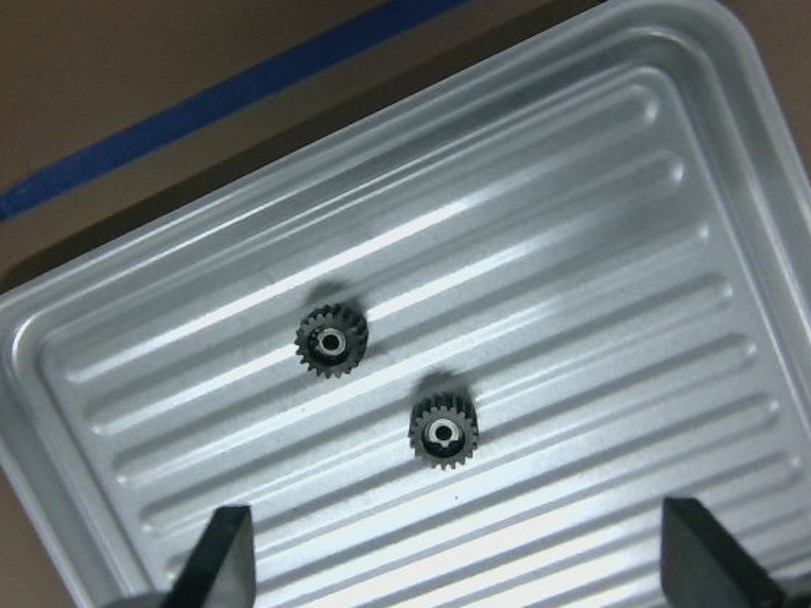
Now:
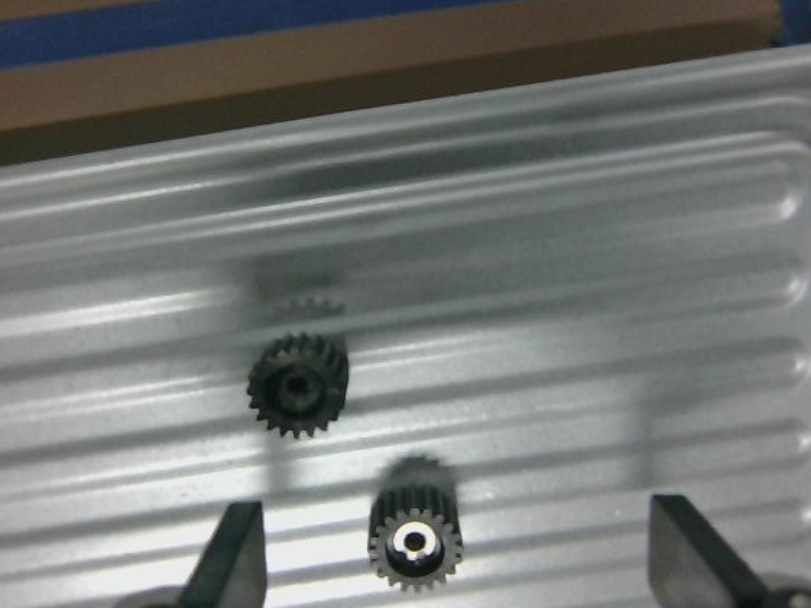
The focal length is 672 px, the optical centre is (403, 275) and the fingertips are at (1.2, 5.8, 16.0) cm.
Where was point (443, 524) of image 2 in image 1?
[457, 414]
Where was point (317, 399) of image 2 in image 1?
[345, 347]
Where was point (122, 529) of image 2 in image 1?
[242, 475]
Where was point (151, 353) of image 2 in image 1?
[229, 346]
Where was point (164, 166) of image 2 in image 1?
[204, 215]
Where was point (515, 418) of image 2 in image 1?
[495, 326]
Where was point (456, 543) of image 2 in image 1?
[471, 426]
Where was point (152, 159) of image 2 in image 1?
[195, 212]
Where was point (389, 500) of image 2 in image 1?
[418, 407]
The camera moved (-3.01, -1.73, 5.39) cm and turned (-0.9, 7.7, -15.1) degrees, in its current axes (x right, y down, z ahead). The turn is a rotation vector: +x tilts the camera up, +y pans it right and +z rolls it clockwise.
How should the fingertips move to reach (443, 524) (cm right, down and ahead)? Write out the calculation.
Same point in image 1: (457, 414)
Lens distortion: small
Corrected for the turn = (457, 414) rotated by (0.9, -7.7, 15.1) degrees = (331, 401)
Disparity in y = 401 - 524 = -123 px
Pixels from centre = 401 - 275 = 126 px
Depth = (focal length * move down - pixels from centre * move ahead) / disparity = (672 * (-1.73) - 126 * 5.39) / (-123) = (-1162.56 - 679.14) / (-123) = -1841.7 / (-123) = 15.0 cm
Right of the camera = (x - centre x) * depth / focal length = (443 - 403) * 15.0 / 672 = 0.9 cm
Down from the camera = (y - centre y) * depth / focal length = (524 - 275) * 15.0 / 672 = 5.6 cm
Offset = (right, down, depth) - fingertips = (0.9, 5.6, 15.0) - (1.2, 5.8, 16.0) = (-0.3, -0.2, -1.0) cm
Would the fingertips close on that exact spot? yes
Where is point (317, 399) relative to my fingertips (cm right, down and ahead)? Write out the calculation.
Same point in image 1: (345, 347)
Lens distortion: small
Corrected for the turn = (345, 347) rotated by (0.9, -7.7, 15.1) degrees = (238, 308)
Disparity in y = 308 - 399 = -91 px
Pixels from centre = 308 - 275 = 33 px
Depth = (focal length * move down - pixels from centre * move ahead) / disparity = (672 * (-1.73) - 33 * 5.39) / (-91) = (-1162.56 - 177.87) / (-91) = -1340.43 / (-91) = 14.7 cm
Right of the camera = (x - centre x) * depth / focal length = (317 - 403) * 14.7 / 672 = -1.9 cm
Down from the camera = (y - centre y) * depth / focal length = (399 - 275) * 14.7 / 672 = 2.7 cm
Offset = (right, down, depth) - fingertips = (-1.9, 2.7, 14.7) - (1.2, 5.8, 16.0) = (-3.1, -3.1, -1.3) cm
Would the fingertips close on that exact spot? no
